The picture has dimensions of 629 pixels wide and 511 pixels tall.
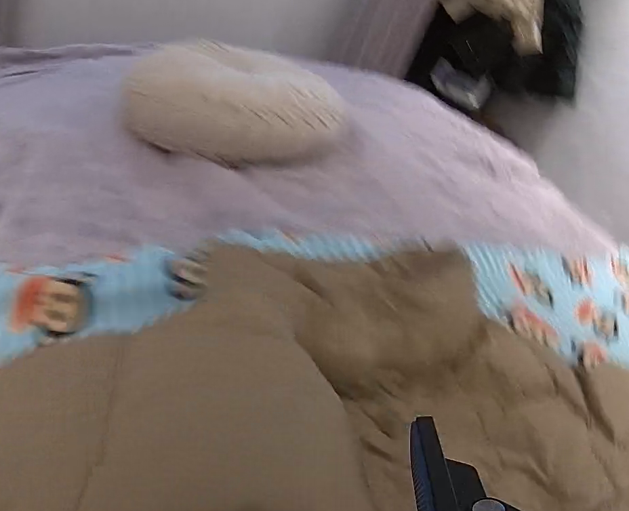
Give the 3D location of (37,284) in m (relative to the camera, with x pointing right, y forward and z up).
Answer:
(-0.235, 0.298, -0.013)

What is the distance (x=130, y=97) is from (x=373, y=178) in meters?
0.38

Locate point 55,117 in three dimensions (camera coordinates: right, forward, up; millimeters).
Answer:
(-446, 590, 250)

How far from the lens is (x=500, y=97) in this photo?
1799 mm

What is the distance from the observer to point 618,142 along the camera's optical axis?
1.28 metres

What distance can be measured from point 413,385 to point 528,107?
1.84 metres

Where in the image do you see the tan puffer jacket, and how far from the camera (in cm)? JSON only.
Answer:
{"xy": [506, 415], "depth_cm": 29.8}

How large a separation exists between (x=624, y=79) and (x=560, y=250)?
119.4 centimetres

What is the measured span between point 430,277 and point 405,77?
1633 millimetres

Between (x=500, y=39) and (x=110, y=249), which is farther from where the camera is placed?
(x=500, y=39)

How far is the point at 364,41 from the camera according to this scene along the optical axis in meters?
1.55

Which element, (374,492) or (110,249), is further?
(110,249)

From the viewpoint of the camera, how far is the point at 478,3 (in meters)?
1.45

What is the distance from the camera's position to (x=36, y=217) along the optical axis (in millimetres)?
389

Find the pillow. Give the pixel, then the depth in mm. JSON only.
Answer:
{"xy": [235, 104], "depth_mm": 512}

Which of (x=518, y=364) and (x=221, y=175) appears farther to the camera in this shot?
(x=221, y=175)

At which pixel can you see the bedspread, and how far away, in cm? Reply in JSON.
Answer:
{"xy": [52, 198], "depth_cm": 41.9}

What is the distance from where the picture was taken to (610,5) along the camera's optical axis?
3.843 feet

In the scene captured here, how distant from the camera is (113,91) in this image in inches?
28.30

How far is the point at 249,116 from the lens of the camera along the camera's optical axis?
1.706ft
